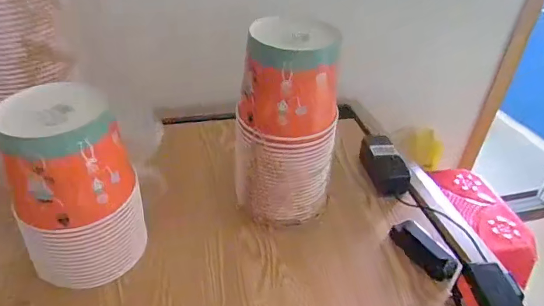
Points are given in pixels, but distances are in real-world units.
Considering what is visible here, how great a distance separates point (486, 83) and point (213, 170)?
3.281ft

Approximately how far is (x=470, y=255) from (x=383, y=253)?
0.147 m

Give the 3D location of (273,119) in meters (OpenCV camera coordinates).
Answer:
(0.002, -0.049, 0.591)

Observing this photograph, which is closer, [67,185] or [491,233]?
[67,185]

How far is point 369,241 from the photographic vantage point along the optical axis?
685 millimetres

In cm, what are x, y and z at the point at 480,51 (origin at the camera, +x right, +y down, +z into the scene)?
(68.6, -33.8, 136.6)

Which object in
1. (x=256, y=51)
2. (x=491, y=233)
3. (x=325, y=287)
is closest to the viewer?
(x=256, y=51)

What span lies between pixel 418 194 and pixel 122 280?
0.541 m

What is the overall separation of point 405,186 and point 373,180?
0.206 feet

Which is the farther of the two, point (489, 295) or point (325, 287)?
point (325, 287)

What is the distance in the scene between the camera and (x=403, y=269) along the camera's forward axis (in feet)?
2.110

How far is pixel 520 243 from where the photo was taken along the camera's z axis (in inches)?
37.41

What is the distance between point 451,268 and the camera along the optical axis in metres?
0.634

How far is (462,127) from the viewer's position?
147.3 centimetres

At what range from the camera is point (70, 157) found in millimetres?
464

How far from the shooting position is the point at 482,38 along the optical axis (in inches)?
52.89

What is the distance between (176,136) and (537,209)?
1.961 meters

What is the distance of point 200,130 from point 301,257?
372 millimetres

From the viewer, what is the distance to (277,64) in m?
0.554

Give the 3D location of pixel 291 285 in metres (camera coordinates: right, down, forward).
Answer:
(0.029, 0.195, 0.611)

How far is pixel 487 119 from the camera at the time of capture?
1.427 m

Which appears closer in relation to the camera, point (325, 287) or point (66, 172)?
point (66, 172)

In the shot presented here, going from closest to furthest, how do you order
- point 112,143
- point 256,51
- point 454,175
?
point 112,143, point 256,51, point 454,175
